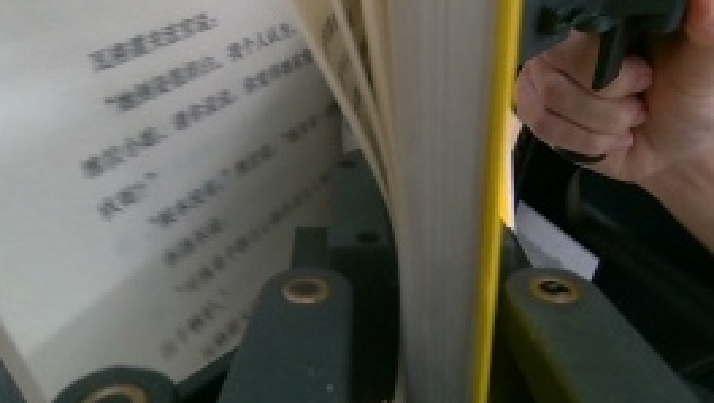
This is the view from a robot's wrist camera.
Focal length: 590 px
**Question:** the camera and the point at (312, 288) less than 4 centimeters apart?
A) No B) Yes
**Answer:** A

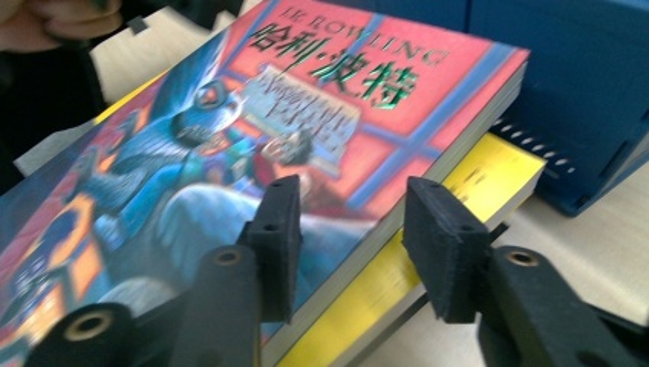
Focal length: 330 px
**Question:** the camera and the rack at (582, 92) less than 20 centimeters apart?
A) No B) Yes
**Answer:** B

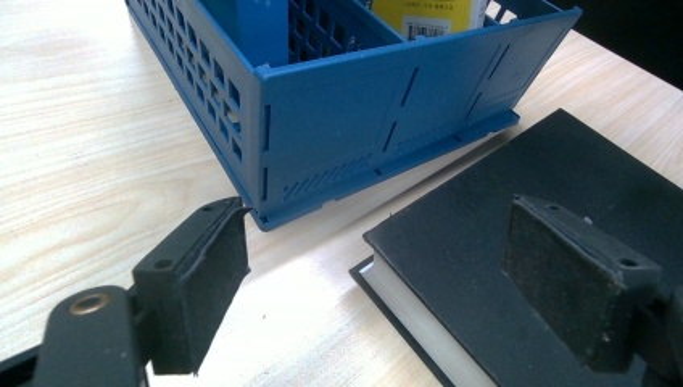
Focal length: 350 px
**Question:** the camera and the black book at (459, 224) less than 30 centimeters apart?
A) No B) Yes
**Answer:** B

